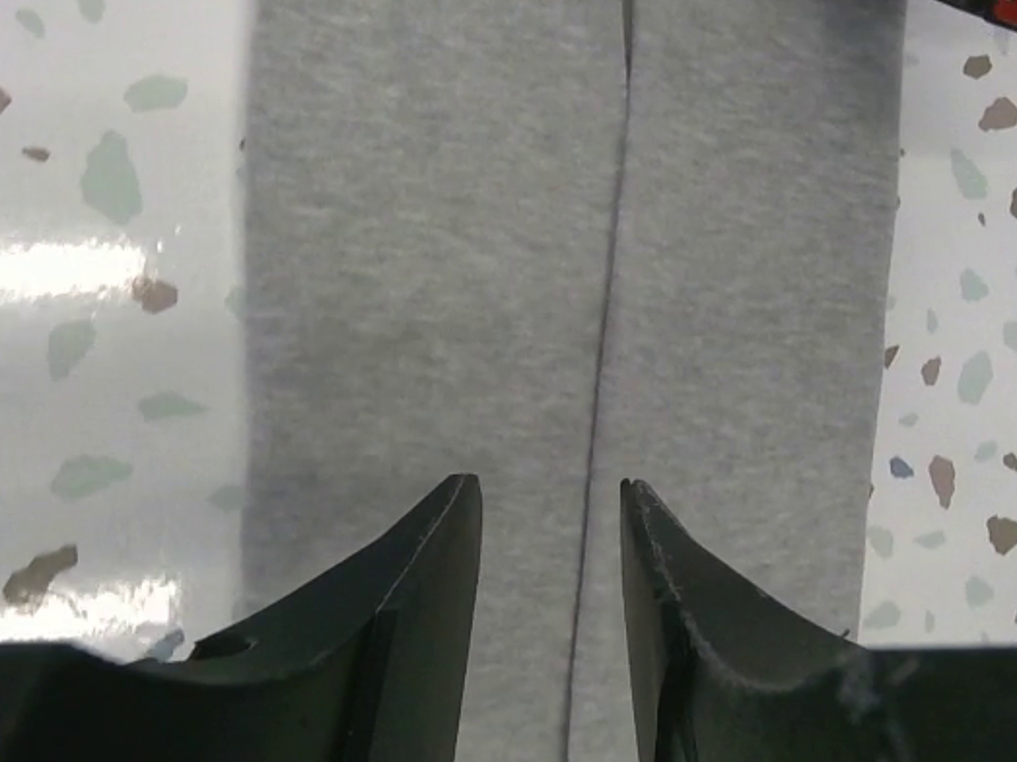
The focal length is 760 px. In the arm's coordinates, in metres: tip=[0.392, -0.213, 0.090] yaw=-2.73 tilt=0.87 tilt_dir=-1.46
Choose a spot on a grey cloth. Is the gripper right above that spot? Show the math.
Grey cloth: at (510, 90)
Going straight down, the gripper lands at: (471, 445)
Gap right in the picture: about 0.010 m
Gap up in the picture: about 0.103 m
Picture right, in the arm's axes = (cos(yaw), sin(yaw)) = (cos(-2.73), sin(-2.73)) = (-0.916, -0.400)
Picture up, in the arm's axes = (-sin(yaw), cos(yaw)) = (0.400, -0.916)
Move = gap right * picture right + gap up * picture up = 0.010 * (-0.916, -0.400) + 0.103 * (0.400, -0.916) = (0.032, -0.098) m
New position = tip + move = (0.392, -0.213) + (0.032, -0.098) = (0.424, -0.311) m
Length of the move = sqrt(0.032^2 + (-0.098)^2) = 0.103 m
Lined up (within 0.02 m)? 0.103 >= 0.02, so no
